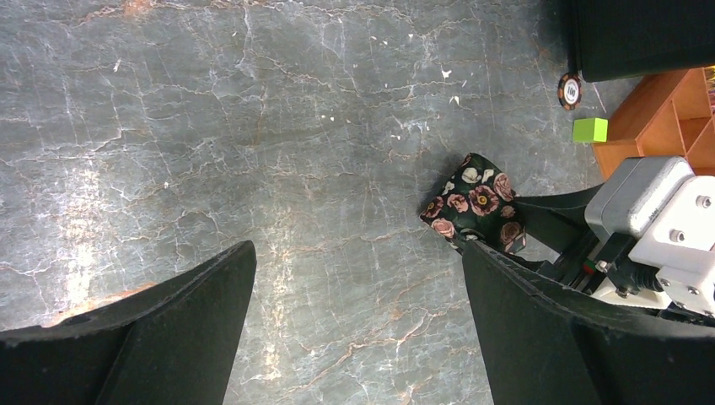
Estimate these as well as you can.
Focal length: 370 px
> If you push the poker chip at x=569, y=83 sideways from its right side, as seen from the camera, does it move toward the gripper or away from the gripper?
Toward the gripper
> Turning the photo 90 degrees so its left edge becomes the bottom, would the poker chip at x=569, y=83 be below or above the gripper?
Above
